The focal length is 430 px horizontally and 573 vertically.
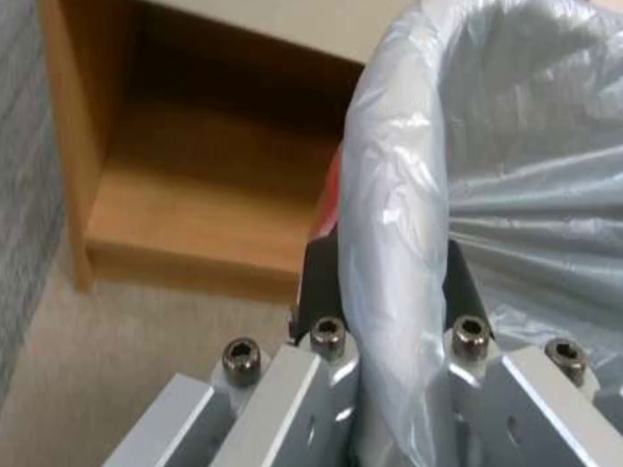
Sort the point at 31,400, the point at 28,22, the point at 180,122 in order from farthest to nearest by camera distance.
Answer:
1. the point at 28,22
2. the point at 180,122
3. the point at 31,400

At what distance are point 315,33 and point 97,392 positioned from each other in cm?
33.2

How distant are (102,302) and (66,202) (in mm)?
106

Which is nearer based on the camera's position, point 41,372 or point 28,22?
point 41,372

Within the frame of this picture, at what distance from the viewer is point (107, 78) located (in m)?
0.457

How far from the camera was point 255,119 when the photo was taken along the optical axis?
23.61 inches

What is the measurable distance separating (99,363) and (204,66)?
1.101ft

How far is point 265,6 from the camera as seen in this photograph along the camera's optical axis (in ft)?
1.009

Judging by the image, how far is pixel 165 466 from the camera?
7.3 centimetres

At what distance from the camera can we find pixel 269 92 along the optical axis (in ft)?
2.095

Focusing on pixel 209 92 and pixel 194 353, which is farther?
pixel 209 92

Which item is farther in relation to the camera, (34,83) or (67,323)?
(34,83)

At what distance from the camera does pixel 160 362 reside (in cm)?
46.6

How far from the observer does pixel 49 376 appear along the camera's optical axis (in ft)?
1.410

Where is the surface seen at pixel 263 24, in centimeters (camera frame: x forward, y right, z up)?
(31.6, -3.5, 11.5)

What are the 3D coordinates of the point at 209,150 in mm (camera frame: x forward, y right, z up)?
(544, -126, 78)

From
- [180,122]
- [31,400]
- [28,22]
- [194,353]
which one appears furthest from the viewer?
[28,22]

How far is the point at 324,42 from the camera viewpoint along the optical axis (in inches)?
12.83

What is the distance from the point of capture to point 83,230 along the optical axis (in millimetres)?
435

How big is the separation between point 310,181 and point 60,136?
11.40 inches

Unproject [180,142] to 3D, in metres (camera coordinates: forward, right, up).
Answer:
(0.537, -0.159, 0.084)

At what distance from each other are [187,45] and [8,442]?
16.97 inches

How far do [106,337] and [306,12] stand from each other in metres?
0.330
